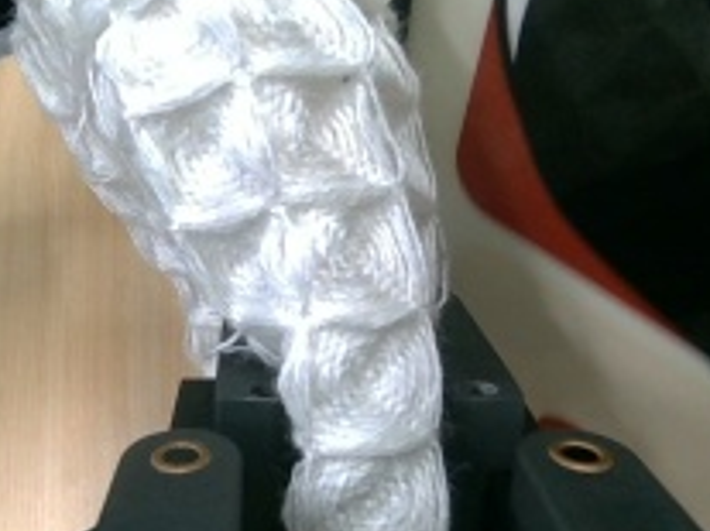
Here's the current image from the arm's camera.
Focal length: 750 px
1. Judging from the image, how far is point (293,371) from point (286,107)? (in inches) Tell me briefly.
About 1.1 inches apart.
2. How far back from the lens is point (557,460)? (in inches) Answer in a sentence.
It's 2.9 inches away.
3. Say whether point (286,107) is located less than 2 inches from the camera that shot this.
No.
